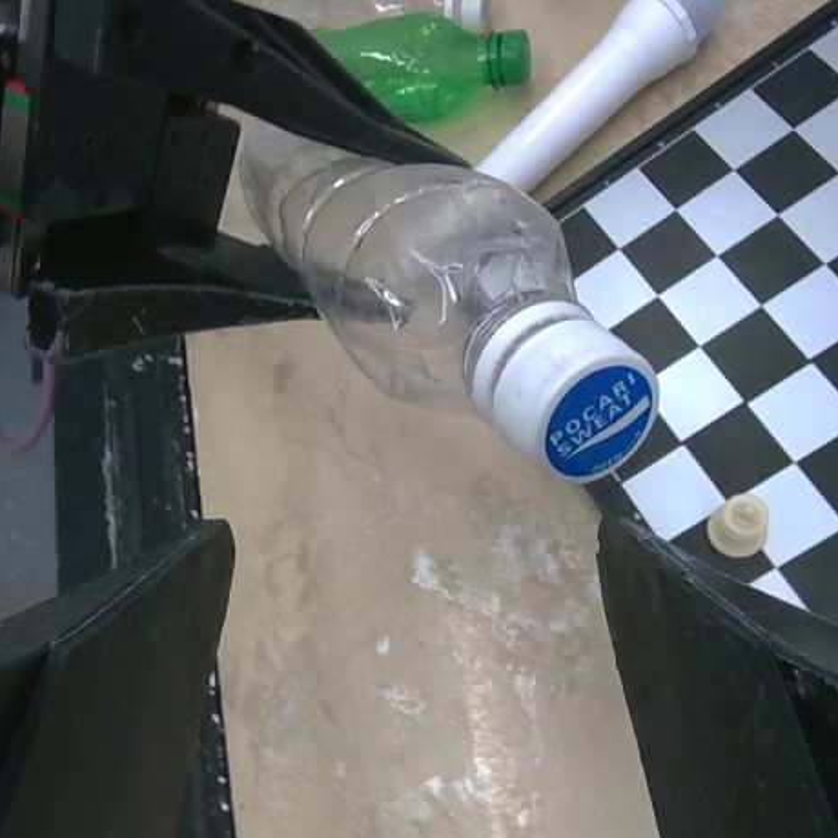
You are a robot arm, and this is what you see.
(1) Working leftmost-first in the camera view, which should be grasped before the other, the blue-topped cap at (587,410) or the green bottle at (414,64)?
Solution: the green bottle
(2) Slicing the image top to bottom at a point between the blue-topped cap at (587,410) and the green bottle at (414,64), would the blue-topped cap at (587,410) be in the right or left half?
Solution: right
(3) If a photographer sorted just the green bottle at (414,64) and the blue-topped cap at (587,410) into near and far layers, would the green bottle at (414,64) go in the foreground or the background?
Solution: the background
